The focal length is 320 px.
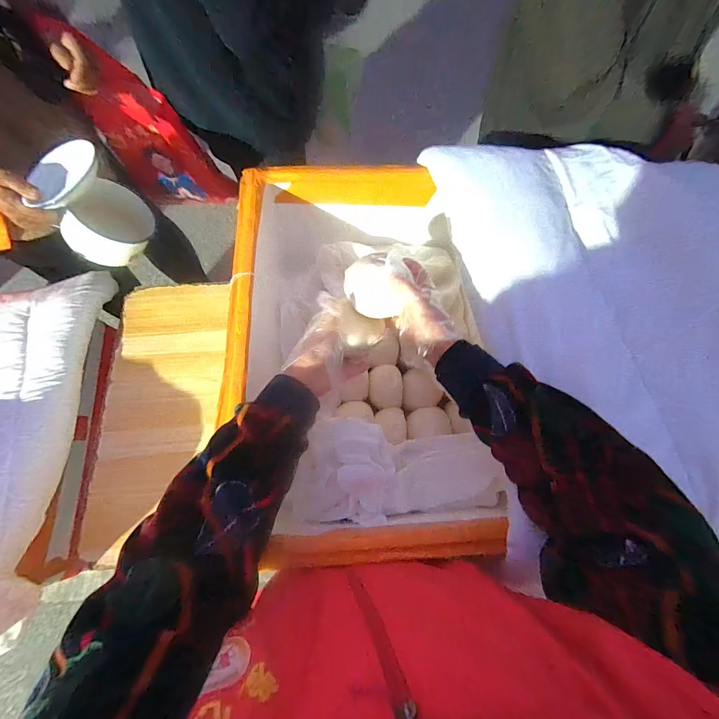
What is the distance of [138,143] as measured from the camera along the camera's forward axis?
76.1cm

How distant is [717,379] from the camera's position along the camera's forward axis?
14.74 inches

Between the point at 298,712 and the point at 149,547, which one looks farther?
the point at 149,547

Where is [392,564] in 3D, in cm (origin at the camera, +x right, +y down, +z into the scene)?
(3.2, 19.9, 31.1)

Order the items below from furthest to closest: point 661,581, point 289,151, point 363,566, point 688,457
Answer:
point 289,151
point 688,457
point 363,566
point 661,581

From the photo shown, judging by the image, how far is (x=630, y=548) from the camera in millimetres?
226

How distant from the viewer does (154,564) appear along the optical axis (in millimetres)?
232

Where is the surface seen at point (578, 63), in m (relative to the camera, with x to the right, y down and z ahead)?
(0.376, -0.509, 0.550)

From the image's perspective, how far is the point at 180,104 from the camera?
2.239ft

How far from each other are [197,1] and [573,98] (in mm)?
648

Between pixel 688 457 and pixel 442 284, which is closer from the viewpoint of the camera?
pixel 688 457

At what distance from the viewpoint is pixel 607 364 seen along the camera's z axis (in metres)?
0.379

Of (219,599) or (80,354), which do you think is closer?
(219,599)

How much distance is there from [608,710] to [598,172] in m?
0.651

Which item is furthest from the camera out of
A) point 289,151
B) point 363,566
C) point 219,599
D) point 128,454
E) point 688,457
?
point 289,151

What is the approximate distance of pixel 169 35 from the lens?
1.873ft

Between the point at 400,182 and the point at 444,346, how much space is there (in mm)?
336

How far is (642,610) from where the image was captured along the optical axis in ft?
0.640

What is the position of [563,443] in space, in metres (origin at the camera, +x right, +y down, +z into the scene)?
(0.190, 0.078, 0.297)

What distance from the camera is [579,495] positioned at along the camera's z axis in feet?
0.894

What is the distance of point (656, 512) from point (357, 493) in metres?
0.302

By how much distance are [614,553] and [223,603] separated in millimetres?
291

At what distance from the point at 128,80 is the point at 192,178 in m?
0.218
